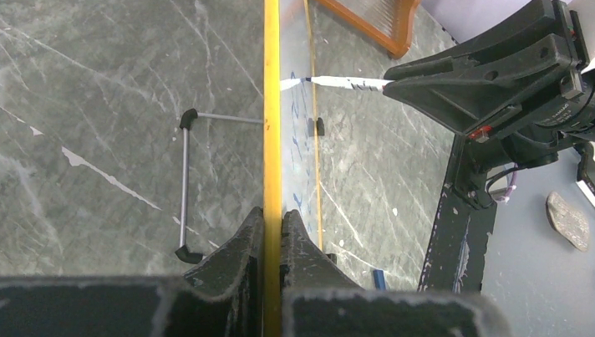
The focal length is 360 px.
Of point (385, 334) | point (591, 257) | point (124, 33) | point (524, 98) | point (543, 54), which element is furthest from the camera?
point (591, 257)

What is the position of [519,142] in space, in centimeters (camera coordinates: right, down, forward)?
(31.8, -3.7, 51.7)

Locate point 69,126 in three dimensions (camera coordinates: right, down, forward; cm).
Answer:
(-20.4, -3.7, 31.7)

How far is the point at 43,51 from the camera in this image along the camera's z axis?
324mm

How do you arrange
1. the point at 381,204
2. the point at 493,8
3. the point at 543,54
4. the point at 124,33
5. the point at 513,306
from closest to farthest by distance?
the point at 543,54
the point at 124,33
the point at 381,204
the point at 513,306
the point at 493,8

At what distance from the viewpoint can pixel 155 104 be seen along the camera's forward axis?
0.365 metres

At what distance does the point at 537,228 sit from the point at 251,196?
580 mm

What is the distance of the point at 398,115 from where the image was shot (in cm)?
56.1

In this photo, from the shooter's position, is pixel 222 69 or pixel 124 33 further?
pixel 222 69

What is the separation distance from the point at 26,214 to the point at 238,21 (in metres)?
0.313

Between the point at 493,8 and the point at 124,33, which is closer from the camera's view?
the point at 124,33

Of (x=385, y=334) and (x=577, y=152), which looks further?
(x=577, y=152)

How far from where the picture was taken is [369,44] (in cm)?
57.6

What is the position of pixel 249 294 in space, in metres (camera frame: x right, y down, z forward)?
(-0.009, 0.024, 0.067)

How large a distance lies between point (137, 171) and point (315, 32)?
323mm

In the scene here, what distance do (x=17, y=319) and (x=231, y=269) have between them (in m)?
0.055

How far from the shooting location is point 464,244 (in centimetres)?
55.0

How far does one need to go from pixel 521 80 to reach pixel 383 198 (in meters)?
0.263

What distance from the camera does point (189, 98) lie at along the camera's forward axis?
38.6 centimetres

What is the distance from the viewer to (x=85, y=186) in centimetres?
31.0

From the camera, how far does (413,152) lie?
1.821ft

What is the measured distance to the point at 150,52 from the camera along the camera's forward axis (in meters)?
0.378

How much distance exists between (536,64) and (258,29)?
32.6 cm
